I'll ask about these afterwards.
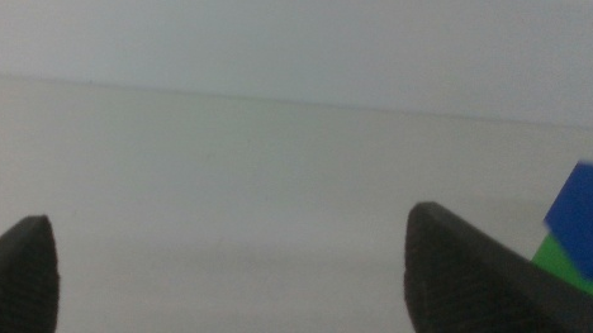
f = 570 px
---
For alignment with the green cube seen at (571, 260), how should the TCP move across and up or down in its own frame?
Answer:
7.7 inches to the right, 4.9 inches down.
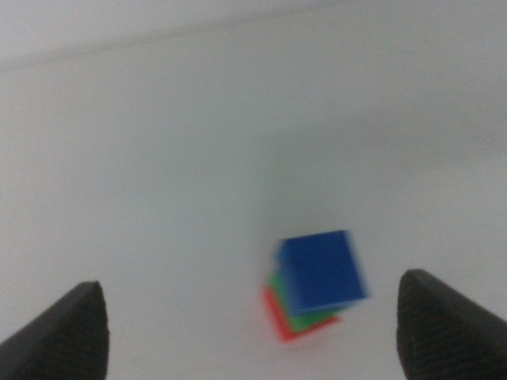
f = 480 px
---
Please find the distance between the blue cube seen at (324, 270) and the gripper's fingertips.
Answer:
~8.6 inches.
